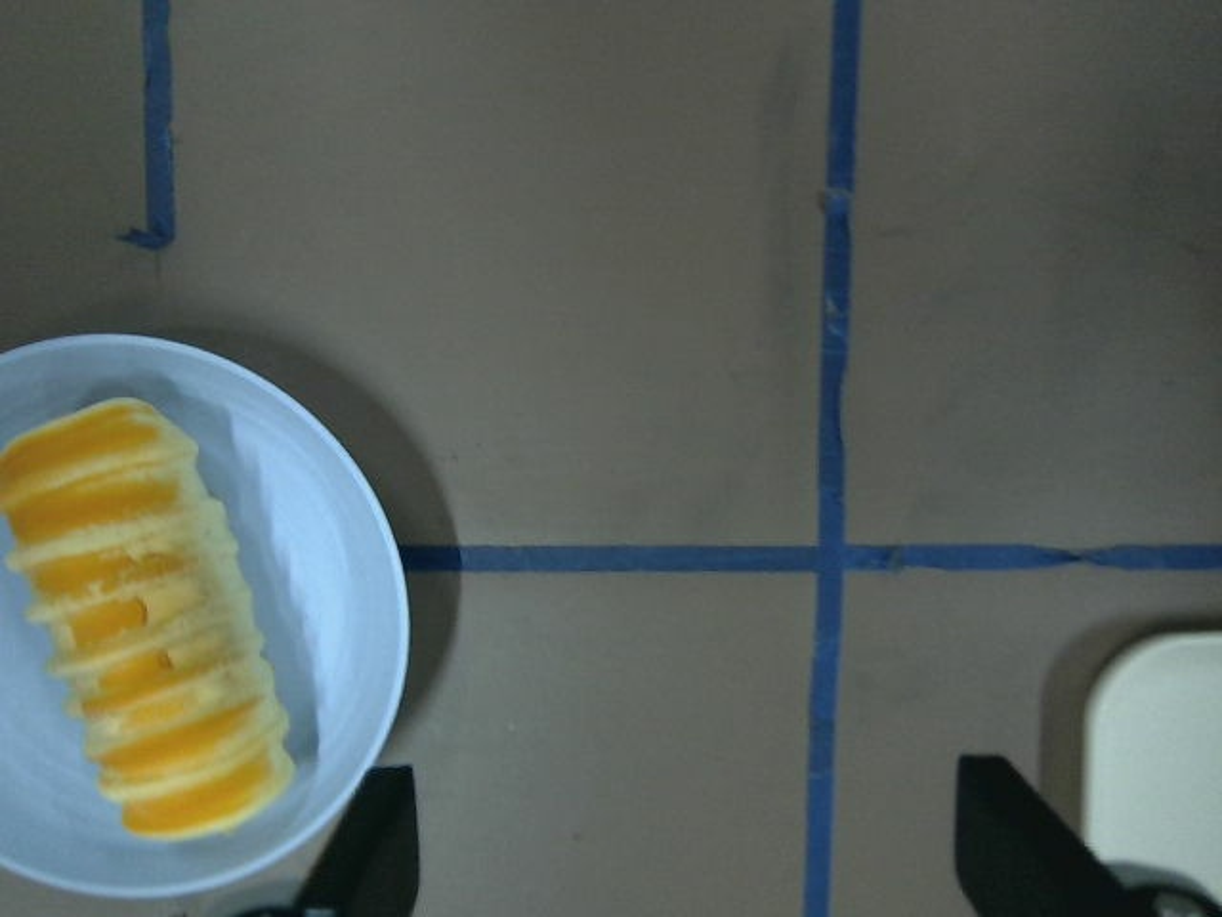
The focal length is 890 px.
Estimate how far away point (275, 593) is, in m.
0.334
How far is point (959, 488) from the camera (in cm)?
33.0
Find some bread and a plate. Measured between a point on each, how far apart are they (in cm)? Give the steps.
Bread: pixel (125, 553), depth ≈ 29.1 cm
Plate: pixel (316, 543), depth ≈ 33.0 cm
Gap in the image plane ≈ 5.0 cm
Depth gap = 33.0 − 29.1 = 3.9 cm
Total distance = √(gap in the image plane² + depth gap²) = √(5.0² + 3.9²) = 6.3 cm
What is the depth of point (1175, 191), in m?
0.321
